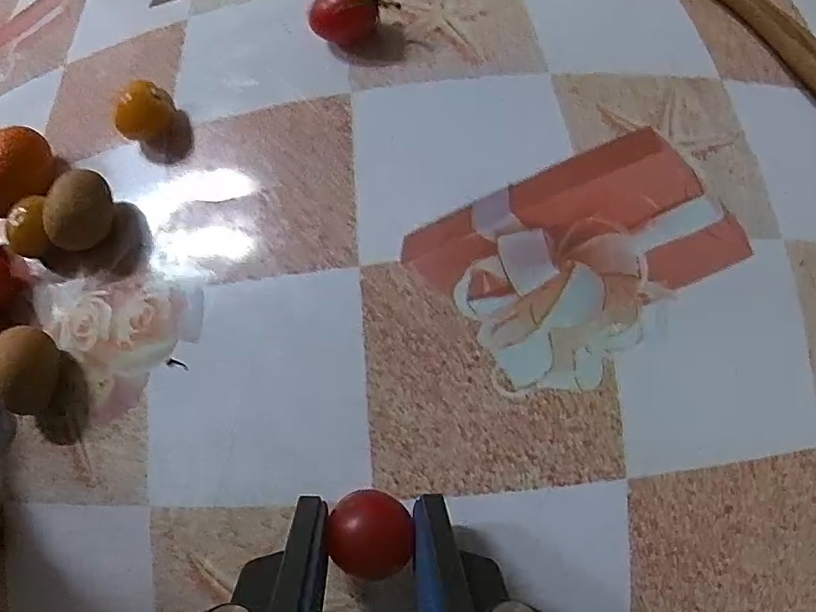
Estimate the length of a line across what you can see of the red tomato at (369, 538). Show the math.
Actual span ≈ 2.0 cm
Edges: (369, 489), (369, 578)
Span in pixels = 578 − 489 = 89 px
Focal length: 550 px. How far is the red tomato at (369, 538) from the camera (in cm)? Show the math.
Depth = focal length × actual span / span in pixels = 550 × 2.0 / 89 = 12.4 cm
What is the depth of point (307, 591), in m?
0.086
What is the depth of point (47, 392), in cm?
14.9
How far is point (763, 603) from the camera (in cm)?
11.3
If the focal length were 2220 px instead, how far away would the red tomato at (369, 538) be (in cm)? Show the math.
Depth = focal length × actual span / span in pixels = 2220 × 2.0 / 89 = 49.9 cm
